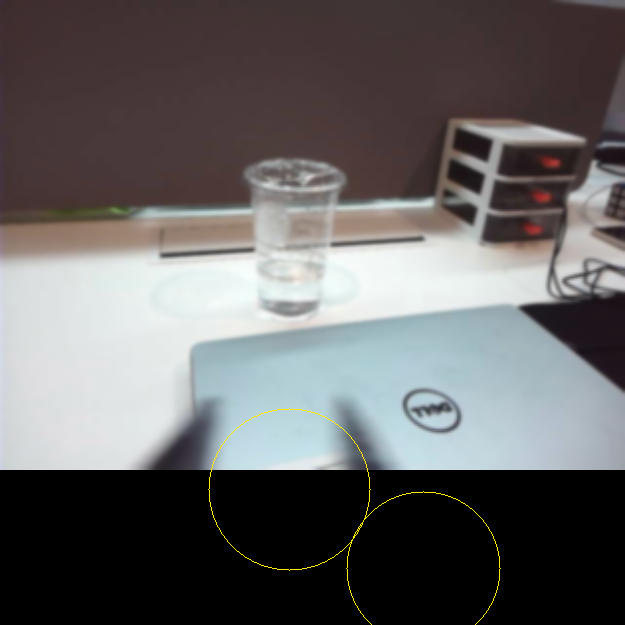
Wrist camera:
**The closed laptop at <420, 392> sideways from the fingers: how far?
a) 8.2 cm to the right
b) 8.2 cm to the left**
a

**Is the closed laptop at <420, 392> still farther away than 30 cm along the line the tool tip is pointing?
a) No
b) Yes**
a

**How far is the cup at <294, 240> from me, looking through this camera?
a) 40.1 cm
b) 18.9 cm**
a

